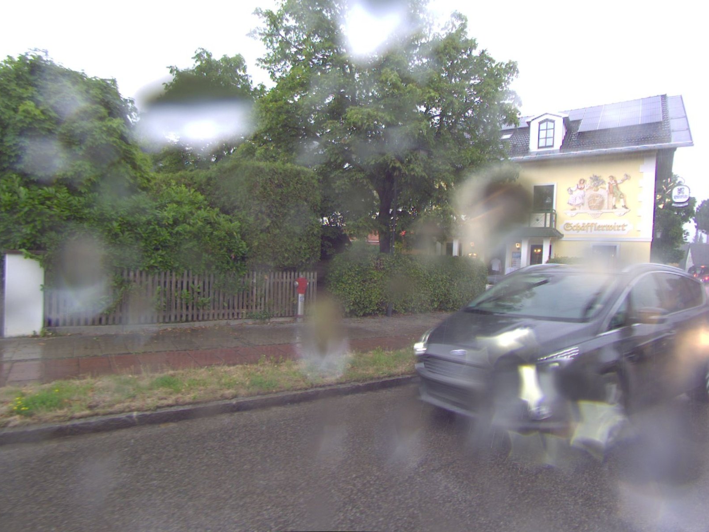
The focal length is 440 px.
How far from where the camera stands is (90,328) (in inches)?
287

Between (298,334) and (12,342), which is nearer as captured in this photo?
(12,342)

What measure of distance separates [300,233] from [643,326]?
267 inches

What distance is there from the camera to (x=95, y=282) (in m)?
7.37

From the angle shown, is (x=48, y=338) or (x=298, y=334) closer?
(x=48, y=338)

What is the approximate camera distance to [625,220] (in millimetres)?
21157

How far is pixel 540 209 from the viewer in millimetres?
21774

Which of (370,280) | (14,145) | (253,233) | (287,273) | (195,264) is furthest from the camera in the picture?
(370,280)

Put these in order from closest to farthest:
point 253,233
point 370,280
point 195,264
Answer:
point 195,264 → point 253,233 → point 370,280

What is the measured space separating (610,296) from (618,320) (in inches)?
101

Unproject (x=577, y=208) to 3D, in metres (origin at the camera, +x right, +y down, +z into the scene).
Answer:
(10.96, -2.71, 22.18)

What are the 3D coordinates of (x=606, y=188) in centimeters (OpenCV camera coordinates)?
(1200, -356, 2152)

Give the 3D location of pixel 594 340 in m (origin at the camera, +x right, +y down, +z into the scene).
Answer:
(2.22, 0.67, 4.17)

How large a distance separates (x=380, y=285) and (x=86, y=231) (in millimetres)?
6835

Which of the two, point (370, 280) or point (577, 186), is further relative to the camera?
point (577, 186)

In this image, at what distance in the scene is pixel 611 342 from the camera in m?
4.13

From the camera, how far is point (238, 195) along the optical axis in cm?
904

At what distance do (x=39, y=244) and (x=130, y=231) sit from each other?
1389 mm

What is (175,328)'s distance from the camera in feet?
26.5

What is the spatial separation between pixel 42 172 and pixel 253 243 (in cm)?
382

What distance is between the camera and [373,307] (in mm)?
11944

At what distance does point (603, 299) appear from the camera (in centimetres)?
672

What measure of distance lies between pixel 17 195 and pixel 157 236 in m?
2.16
